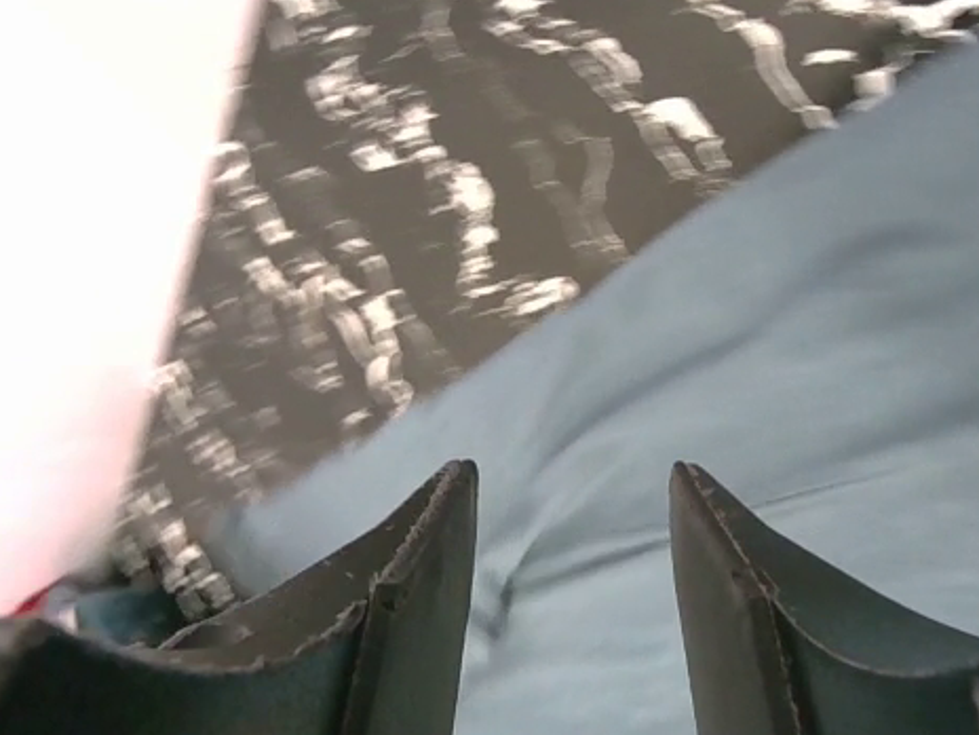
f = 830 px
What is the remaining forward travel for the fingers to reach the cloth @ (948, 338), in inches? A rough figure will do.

4

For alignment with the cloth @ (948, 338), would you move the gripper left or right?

right

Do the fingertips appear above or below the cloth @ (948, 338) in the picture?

below

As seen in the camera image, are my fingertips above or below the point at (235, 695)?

above

